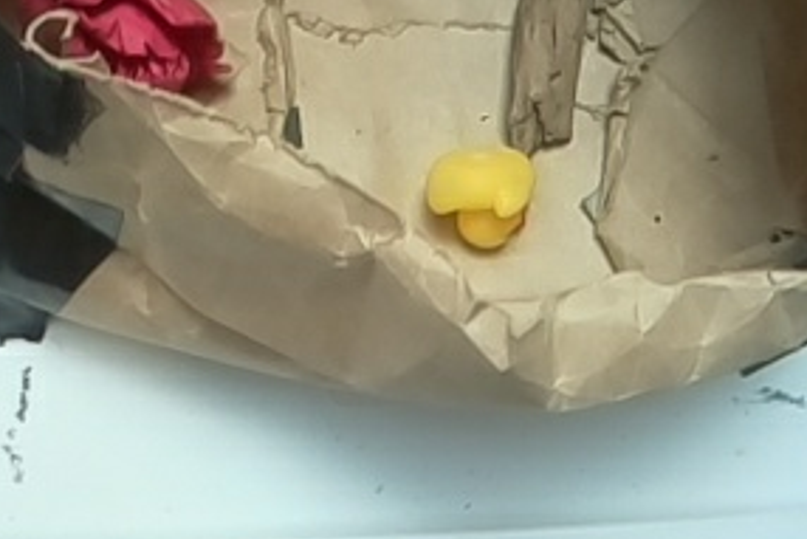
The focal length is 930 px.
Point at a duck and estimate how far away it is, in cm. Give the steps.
Pixel: (475, 193)
Opposite edges: (427, 198), (531, 198)
Span in pixels = 531 - 427 = 104 px
True span: about 3.2 cm
Distance from the camera = focal length * true span / span in pixels = 930 * 3.2 / 104 = 28.6 cm
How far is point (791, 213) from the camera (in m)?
0.294
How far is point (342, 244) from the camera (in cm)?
19.3
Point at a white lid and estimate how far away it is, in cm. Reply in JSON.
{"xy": [390, 472], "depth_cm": 29.6}
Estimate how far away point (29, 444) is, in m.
0.304
